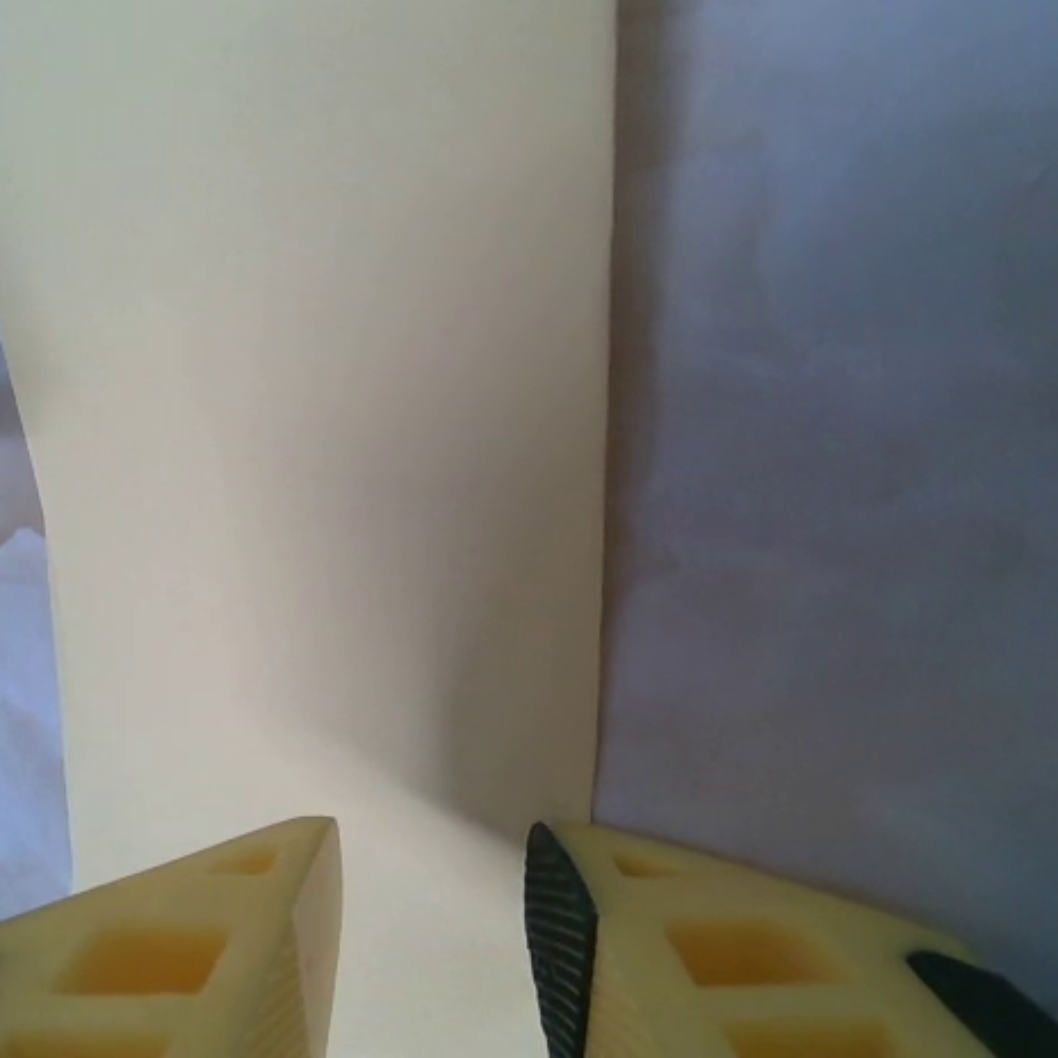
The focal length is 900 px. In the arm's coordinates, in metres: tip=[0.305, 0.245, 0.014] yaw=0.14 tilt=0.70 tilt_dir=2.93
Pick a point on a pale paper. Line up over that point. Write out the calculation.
Pale paper: at (290, 204)
Spot straight below the gripper: (476, 839)
Error right in the image ~ -0.024 m
Error up in the image ~ 0.067 m
Image right, in the arm's axes = (cos(yaw), sin(yaw)) = (cos(0.14), sin(0.14)) = (0.990, 0.140)
Image up, in the arm's axes = (-sin(yaw), cos(yaw)) = (-0.140, 0.990)
Move = error right * image right + error up * image up = -0.024 * (0.990, 0.140) + 0.067 * (-0.140, 0.990) = (-0.033, 0.063) m
Goal = tip + move = (0.305, 0.245) + (-0.033, 0.063) = (0.272, 0.308) m
Distance to move = sqrt((-0.033)**2 + 0.063**2) = 0.071 m
Already lined up (within 0.02 m)? 0.071 >= 0.02, so no
